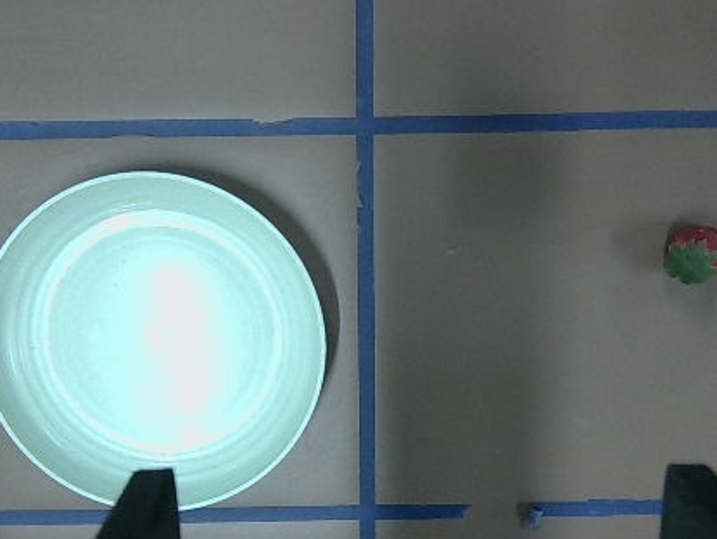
Question: Checking: how far is the spot at [83, 508] from my camera right now?
Answer: 49.9 cm.

Question: Find the distance between the spot at [367, 208] and the spot at [418, 204].
Answer: 3.0 cm.

Question: Has the spot at [474, 272] got more than 90 cm of space between it and the camera?
Answer: No.

Question: What's the camera's distance to the spot at [299, 469]?
Answer: 49.5 cm.

